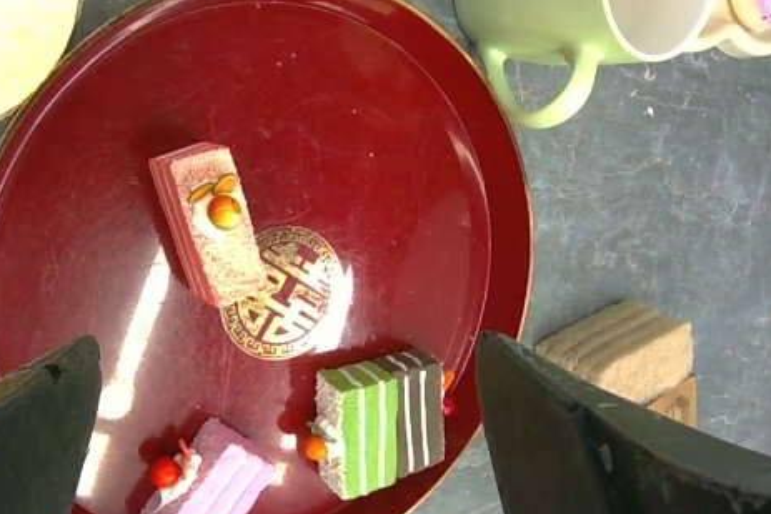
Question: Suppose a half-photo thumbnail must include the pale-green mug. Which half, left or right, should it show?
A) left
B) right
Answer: B) right

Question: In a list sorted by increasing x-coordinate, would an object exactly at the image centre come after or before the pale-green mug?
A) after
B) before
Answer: B) before

